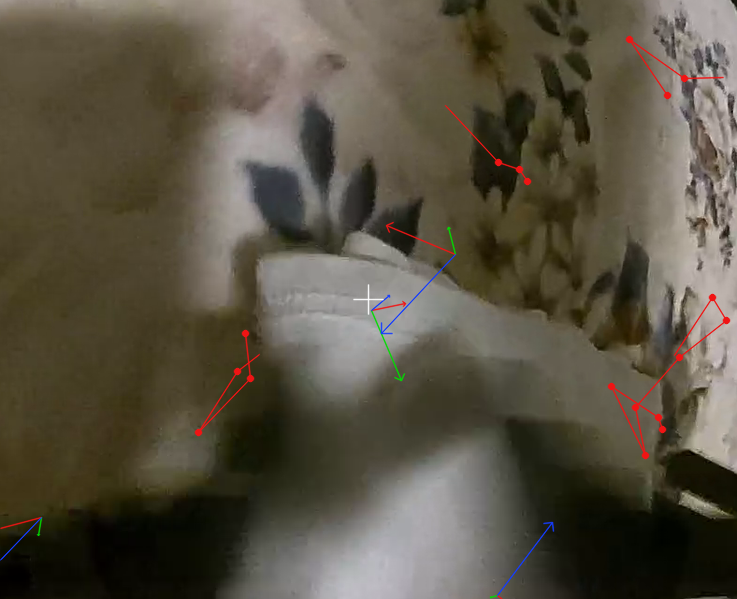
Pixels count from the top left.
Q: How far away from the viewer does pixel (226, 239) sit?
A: 14.6 centimeters
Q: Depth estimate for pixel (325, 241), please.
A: 16.5 centimeters
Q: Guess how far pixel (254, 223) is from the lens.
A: 15.1 centimeters
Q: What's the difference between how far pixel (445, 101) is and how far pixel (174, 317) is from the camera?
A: 5.8 centimeters
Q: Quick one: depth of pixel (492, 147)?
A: 21.3 centimeters
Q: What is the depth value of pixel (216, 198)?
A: 14.4 centimeters
